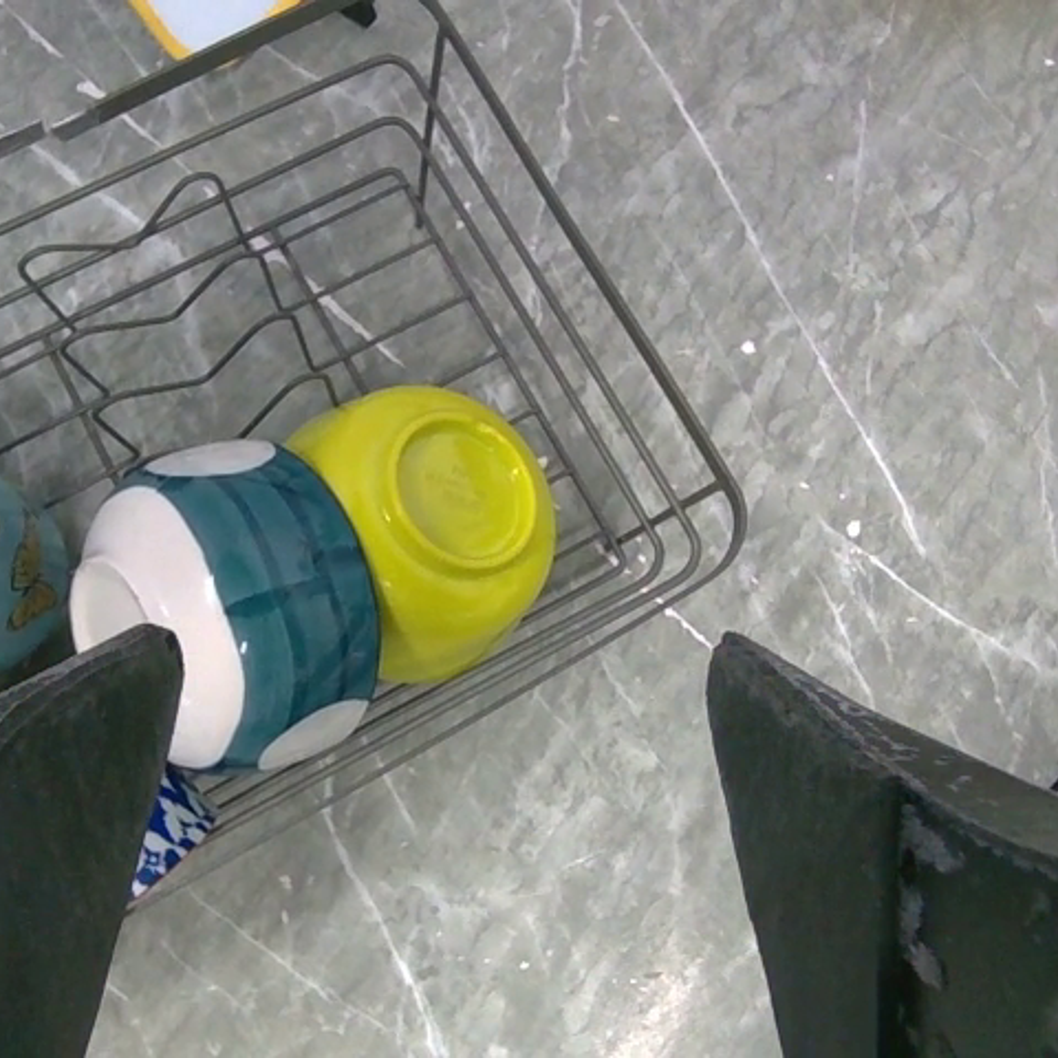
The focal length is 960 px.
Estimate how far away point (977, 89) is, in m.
0.468
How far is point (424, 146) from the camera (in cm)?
40.5
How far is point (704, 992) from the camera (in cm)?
38.5
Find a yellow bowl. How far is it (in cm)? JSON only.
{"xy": [424, 463], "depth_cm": 32.6}
